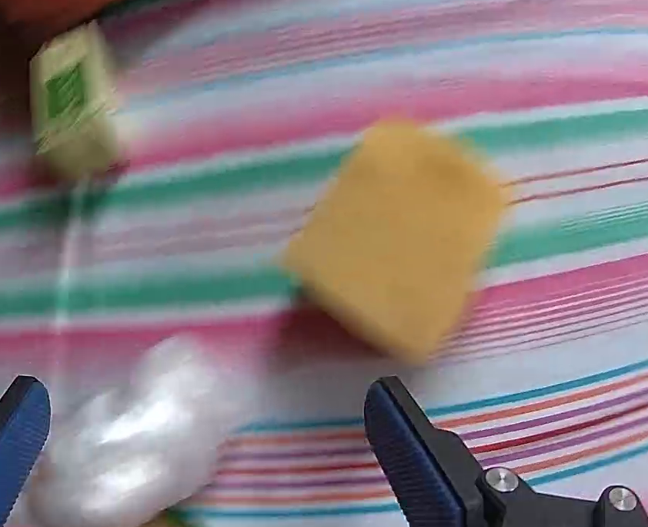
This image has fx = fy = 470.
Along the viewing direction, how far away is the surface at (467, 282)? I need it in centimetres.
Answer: approximately 13.4 cm
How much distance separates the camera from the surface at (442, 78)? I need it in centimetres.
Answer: approximately 19.5 cm
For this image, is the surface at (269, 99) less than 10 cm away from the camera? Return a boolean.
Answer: false
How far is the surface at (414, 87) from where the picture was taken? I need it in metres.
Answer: approximately 0.195 m
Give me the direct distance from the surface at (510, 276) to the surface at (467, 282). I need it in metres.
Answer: approximately 0.041 m
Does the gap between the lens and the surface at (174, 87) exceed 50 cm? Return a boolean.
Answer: false
